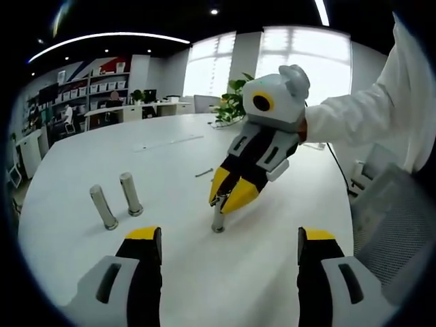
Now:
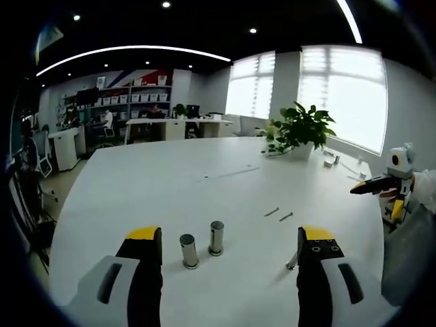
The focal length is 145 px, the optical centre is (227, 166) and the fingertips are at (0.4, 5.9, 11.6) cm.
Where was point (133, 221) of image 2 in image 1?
[81, 198]
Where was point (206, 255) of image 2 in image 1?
[125, 215]
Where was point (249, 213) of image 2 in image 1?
[179, 175]
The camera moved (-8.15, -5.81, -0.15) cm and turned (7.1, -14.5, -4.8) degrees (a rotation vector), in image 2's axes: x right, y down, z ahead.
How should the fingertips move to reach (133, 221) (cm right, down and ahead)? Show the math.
Match in image 1: (81, 198)
Lens distortion: too large to triangulate
Depth ≈ 23.8 cm
Right of the camera ≈ -19.7 cm
Down from the camera ≈ 11.5 cm
Offset = (right, down, depth) - fingertips = (-19.7, 11.5, 23.8) - (0.4, 5.9, 11.6) = (-20.1, 5.6, 12.2) cm
Between the fingers? no
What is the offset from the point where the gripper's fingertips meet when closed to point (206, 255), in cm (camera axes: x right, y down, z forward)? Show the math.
Match in image 1: (125, 215)
Lens distortion: too large to triangulate
Depth ≈ 20.5 cm
Right of the camera ≈ -3.6 cm
Down from the camera ≈ 14.6 cm
Offset = (right, down, depth) - fingertips = (-3.6, 14.6, 20.5) - (0.4, 5.9, 11.6) = (-4.0, 8.7, 8.9) cm
Between the fingers? no
